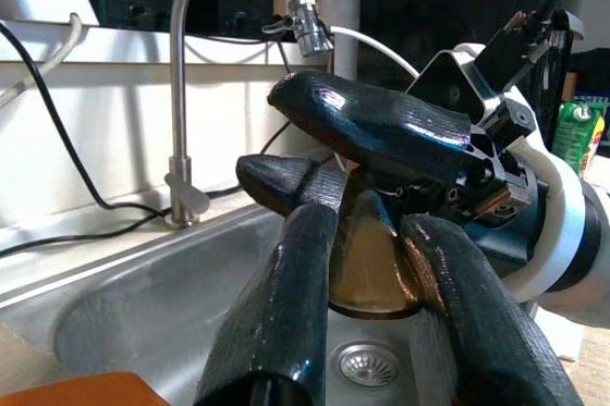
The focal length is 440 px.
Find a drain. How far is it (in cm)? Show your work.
Pixel: (368, 365)
Opposite edges: (339, 365), (398, 365)
Apparent size = 398 - 339 = 59 px
Actual size ≈ 8.4 cm
Distance from the camera = focal length · actual size / apparent size = 440 · 8.4 / 59 = 62.6 cm
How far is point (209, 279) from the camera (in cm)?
55.3
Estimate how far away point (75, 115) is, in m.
0.489
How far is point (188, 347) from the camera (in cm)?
53.9
